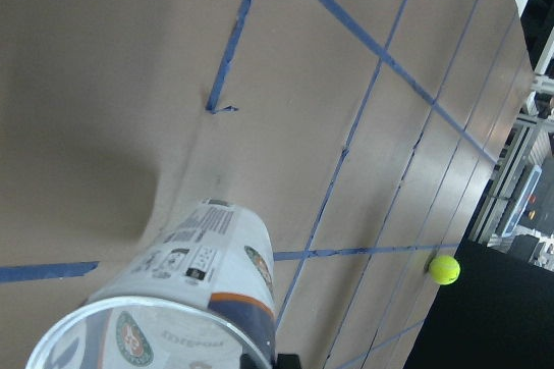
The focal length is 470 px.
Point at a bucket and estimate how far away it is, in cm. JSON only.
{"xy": [154, 351], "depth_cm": 20.8}
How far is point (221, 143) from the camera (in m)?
0.36
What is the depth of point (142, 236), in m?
0.34
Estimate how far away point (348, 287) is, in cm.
73.3
